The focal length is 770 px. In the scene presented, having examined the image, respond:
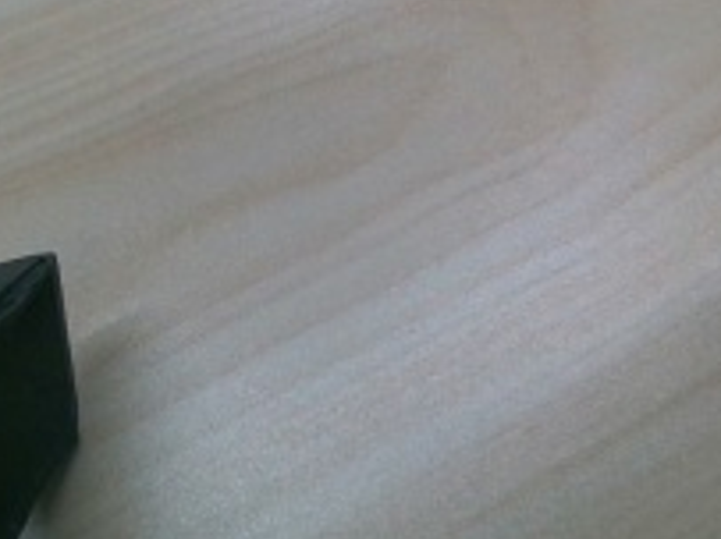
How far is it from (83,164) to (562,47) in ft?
0.255

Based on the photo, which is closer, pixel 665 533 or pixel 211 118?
pixel 665 533

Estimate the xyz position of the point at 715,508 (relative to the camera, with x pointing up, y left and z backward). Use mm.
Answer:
(-29, -43, -94)

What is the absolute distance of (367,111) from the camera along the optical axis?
0.119 meters

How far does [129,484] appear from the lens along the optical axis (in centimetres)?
9.6

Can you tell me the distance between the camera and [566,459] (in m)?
0.097

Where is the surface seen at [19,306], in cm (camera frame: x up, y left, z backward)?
(-0.4, 3.3, -7.5)

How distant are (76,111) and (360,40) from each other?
0.046 metres

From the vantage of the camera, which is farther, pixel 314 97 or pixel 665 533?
pixel 314 97

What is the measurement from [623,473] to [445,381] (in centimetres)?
2.4

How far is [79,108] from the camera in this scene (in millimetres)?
119

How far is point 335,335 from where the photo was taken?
104mm

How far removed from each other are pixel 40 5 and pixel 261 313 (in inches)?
2.71

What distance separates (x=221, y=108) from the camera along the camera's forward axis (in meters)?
0.119

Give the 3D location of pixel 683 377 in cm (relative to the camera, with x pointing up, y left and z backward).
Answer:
(-1.4, -4.2, -10.1)

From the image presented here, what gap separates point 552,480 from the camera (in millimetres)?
96

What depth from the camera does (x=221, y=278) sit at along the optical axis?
0.107m

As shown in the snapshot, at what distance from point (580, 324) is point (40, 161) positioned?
0.269 feet

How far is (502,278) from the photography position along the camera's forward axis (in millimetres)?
107

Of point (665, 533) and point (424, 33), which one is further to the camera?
point (424, 33)

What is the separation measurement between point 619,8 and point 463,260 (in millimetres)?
55
